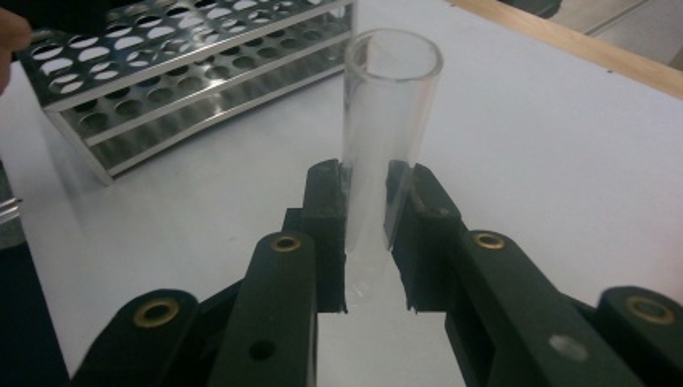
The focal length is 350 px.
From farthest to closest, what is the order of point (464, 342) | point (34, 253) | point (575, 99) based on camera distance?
point (575, 99)
point (34, 253)
point (464, 342)

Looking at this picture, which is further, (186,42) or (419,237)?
(186,42)

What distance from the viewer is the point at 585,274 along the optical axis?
214mm

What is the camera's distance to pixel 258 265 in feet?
0.219

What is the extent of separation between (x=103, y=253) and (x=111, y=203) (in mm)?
42

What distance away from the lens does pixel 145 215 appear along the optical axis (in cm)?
24.2

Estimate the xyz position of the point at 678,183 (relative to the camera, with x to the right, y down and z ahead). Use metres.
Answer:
(0.253, -0.008, 0.260)

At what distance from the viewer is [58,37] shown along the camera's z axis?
0.251m

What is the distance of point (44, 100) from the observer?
0.673 feet

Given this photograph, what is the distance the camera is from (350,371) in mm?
180

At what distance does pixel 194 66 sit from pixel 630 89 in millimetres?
399

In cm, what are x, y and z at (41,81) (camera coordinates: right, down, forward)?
(-18.7, -7.0, 21.7)

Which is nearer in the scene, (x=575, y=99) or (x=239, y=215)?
(x=239, y=215)

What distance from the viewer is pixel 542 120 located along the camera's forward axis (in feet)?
1.001

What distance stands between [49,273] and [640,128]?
0.459m

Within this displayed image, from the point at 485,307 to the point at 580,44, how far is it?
496mm

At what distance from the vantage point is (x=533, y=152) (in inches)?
11.05

